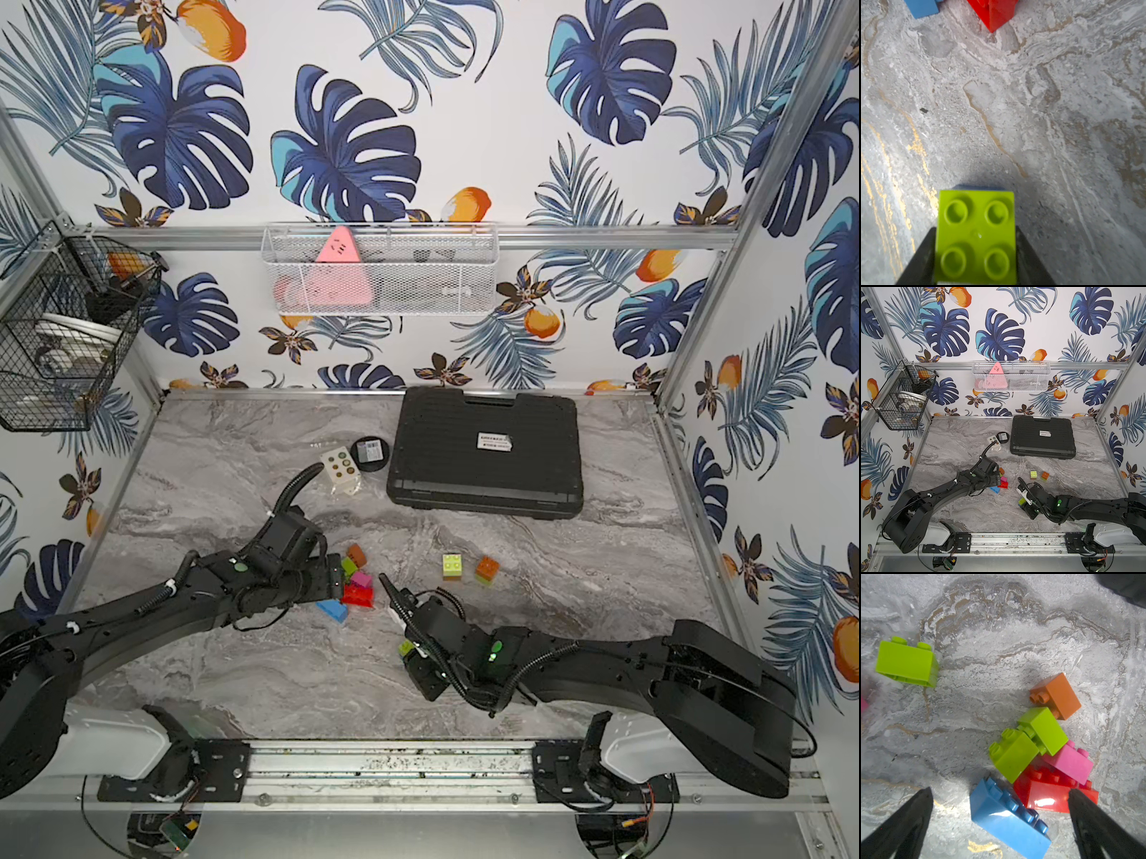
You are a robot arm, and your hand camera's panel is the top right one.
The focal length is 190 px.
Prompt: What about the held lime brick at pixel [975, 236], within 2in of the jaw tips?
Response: yes

